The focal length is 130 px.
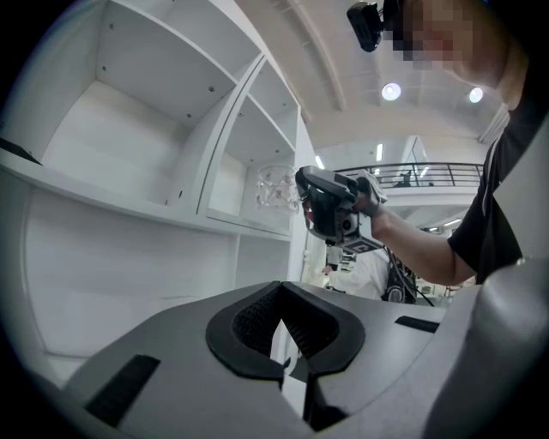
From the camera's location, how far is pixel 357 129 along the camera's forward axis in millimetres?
3374

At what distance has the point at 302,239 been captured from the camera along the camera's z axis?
112.8 cm

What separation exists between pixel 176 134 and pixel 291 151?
390mm

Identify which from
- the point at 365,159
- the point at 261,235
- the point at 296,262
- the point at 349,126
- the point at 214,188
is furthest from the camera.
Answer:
the point at 365,159

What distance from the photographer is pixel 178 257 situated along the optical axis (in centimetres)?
33.5

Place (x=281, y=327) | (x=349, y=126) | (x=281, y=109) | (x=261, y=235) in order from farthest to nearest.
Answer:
(x=349, y=126)
(x=281, y=109)
(x=281, y=327)
(x=261, y=235)

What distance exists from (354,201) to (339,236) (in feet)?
0.215

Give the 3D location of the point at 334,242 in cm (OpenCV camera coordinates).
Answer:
(10.6, 4.2, 22.8)

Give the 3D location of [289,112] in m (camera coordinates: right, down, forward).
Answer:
(0.059, -0.510, 0.512)

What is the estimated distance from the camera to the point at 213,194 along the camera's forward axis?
43.0 centimetres

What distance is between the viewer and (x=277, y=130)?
0.348 metres

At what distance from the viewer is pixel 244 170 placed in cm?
54.4

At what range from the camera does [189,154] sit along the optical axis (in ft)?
0.760

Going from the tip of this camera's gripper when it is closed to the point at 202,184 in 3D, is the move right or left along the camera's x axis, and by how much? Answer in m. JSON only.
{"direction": "left", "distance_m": 0.119}

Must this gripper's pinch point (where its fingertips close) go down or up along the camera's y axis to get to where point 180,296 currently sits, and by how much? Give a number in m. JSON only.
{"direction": "down", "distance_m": 0.192}

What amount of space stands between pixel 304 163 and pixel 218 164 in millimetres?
1159

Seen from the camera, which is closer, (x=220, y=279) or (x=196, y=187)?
(x=196, y=187)

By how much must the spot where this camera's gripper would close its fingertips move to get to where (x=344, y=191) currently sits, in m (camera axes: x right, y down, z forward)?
(0.100, -0.099, 0.083)

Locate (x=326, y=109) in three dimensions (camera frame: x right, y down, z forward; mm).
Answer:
(1648, -3711, 3414)

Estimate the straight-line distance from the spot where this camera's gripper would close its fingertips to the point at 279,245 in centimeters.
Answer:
30.8

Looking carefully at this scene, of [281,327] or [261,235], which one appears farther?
[281,327]

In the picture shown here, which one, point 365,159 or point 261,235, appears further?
point 365,159

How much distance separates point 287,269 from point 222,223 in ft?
0.862

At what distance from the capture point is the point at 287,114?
0.515 meters

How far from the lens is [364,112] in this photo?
2998mm

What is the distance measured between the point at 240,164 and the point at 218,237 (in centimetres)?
32.1

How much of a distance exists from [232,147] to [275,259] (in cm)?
43.1
